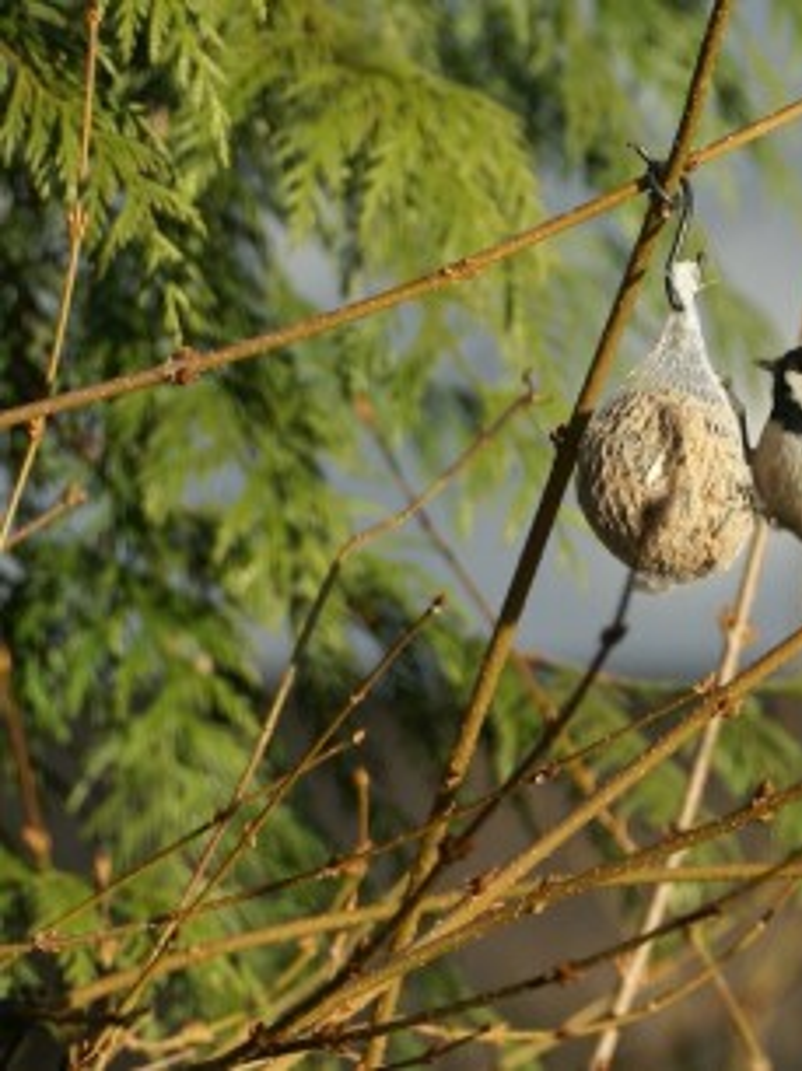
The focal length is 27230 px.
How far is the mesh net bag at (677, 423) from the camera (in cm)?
955.6
